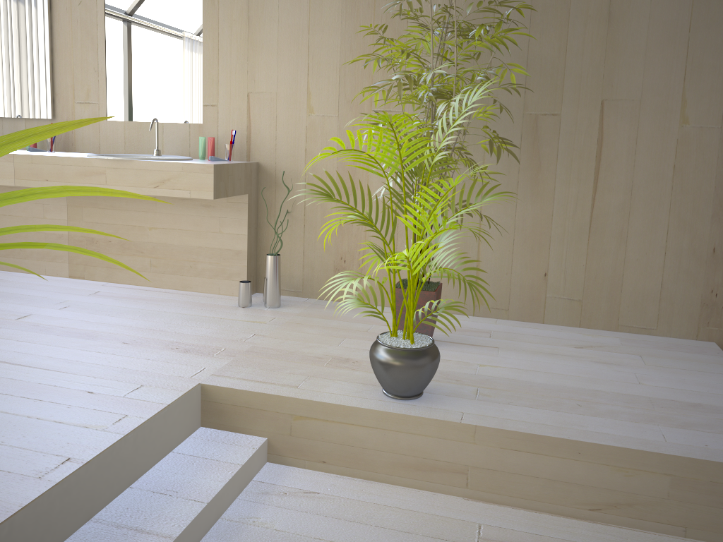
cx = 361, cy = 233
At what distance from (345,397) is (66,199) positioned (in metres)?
2.49

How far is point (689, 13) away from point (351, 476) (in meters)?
2.57

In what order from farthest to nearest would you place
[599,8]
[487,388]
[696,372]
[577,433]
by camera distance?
[599,8] → [696,372] → [487,388] → [577,433]

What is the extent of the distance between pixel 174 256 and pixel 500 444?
7.62 ft

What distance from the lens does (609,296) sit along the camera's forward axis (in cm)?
320

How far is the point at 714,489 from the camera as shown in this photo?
1.90 m

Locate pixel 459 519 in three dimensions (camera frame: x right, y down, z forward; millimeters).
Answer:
(313, 911, 1988)

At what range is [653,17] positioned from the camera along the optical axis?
298 centimetres

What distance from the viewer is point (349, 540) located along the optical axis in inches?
73.3

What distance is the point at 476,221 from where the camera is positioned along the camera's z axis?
10.9 feet

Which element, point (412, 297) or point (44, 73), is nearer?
point (412, 297)

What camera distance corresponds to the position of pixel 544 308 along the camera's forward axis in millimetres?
3295

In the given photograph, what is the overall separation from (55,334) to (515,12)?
2.68 metres

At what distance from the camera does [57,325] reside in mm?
2945

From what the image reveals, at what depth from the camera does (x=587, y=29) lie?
10.1 feet

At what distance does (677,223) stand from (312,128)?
1.95 m

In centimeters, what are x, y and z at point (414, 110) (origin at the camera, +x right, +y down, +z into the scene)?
(26, -60, 303)

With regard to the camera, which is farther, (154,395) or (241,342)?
(241,342)

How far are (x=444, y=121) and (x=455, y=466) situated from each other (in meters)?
1.18

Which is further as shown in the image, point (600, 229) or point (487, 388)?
point (600, 229)

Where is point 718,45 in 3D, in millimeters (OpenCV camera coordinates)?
(1672, -881, 2927)

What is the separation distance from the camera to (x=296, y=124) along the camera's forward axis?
3520 mm

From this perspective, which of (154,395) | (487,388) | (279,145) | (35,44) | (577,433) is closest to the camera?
(577,433)
